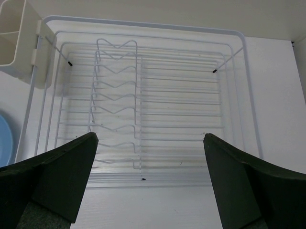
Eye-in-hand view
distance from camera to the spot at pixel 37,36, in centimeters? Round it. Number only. 33
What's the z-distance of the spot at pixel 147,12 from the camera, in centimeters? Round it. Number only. 45
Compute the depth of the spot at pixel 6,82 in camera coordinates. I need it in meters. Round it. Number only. 0.41
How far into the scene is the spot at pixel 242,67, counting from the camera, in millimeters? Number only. 506
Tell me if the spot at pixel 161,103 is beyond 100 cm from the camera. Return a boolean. false
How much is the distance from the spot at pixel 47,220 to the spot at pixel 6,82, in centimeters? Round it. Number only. 45
